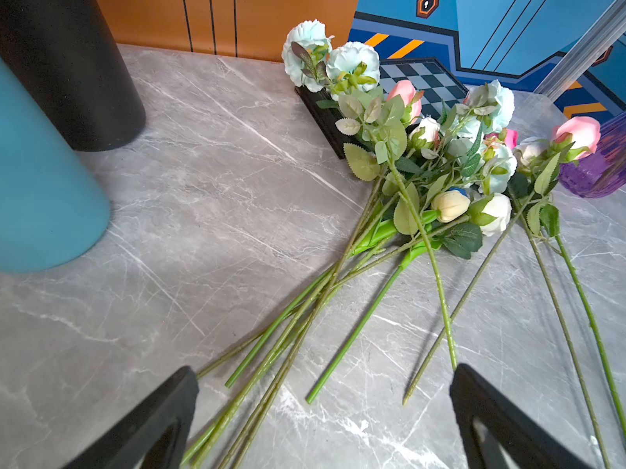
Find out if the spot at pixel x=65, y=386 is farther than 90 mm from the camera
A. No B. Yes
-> B
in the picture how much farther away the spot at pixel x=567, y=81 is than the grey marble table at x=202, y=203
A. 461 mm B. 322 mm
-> B
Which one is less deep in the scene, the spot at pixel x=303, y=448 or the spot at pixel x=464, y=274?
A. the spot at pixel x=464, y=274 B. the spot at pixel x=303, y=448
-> B
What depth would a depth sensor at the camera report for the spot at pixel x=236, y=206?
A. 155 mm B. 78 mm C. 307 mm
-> C
